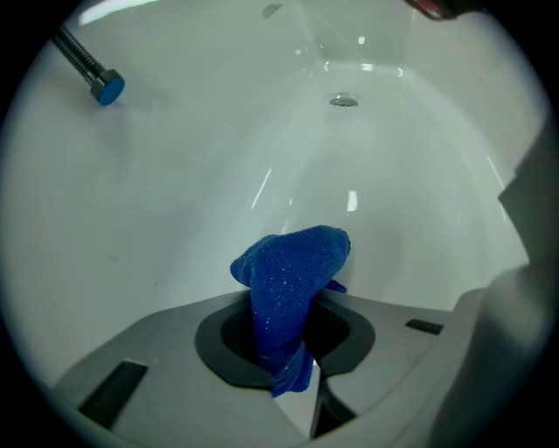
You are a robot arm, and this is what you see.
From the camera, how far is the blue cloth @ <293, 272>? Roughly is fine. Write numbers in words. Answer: Eight centimetres
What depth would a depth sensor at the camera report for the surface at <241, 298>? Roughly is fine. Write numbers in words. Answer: Eight centimetres
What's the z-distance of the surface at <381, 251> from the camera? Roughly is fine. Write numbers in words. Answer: Fifteen centimetres
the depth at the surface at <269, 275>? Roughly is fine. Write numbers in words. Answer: Eight centimetres
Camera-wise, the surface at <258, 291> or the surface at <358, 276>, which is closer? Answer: The surface at <258, 291>
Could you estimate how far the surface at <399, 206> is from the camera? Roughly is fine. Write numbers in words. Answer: Fifteen centimetres
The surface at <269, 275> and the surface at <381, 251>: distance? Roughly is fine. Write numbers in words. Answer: Sixteen centimetres
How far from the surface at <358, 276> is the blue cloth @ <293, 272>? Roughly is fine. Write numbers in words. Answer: Twelve centimetres
